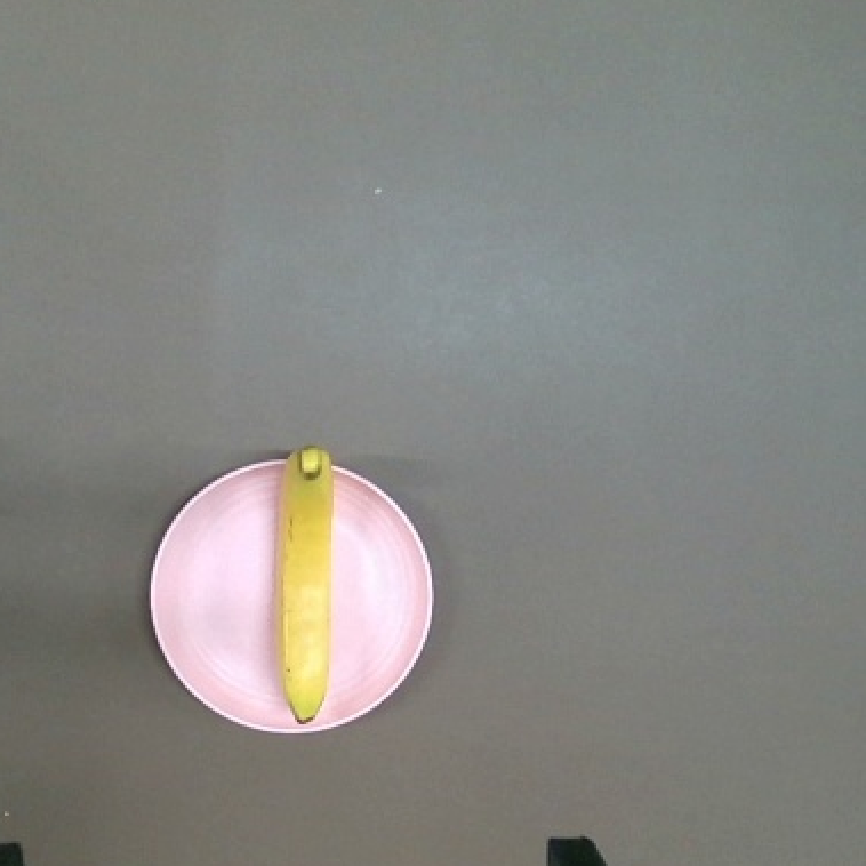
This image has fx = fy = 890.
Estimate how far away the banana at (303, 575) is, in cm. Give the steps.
Physical size ≈ 18.7 cm
Edges: (301, 723), (306, 449)
Apparent size = √((306 − 301)² + (723 − 449)²) = 274 px
Distance from the camera = focal length × physical size ÷ apparent size = 890 × 18.7 ÷ 274 = 60.7 cm
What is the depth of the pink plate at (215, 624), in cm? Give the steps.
Physical size ≈ 19.5 cm
Edges: (151, 596), (430, 596)
Apparent size = 430 − 151 = 279 px
Distance from the camera = focal length × physical size ÷ apparent size = 890 × 19.5 ÷ 279 = 62.2 cm
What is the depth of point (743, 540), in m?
0.644
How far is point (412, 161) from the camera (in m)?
0.591
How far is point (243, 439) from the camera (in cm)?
62.0
